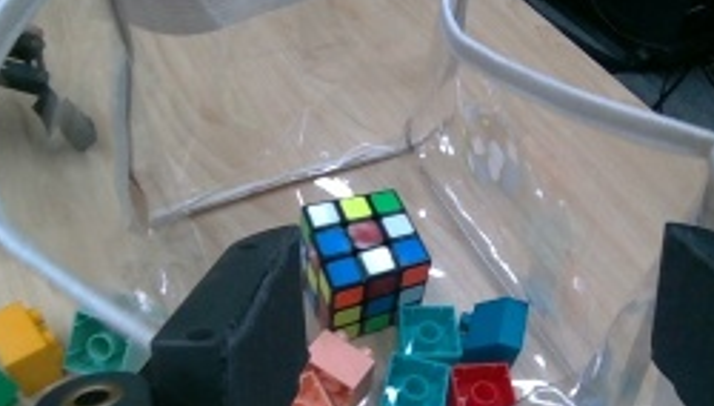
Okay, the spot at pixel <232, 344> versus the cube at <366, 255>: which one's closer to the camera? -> Closer: the spot at pixel <232, 344>
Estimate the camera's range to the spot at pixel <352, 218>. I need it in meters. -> 0.335 m, roughly.
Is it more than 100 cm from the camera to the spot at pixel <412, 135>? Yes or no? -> No.
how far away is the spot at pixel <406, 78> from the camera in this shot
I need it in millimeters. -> Estimated at 515 mm.
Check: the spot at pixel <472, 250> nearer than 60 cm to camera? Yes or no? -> Yes.
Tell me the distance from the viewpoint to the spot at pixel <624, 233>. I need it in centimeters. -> 42.0 cm.
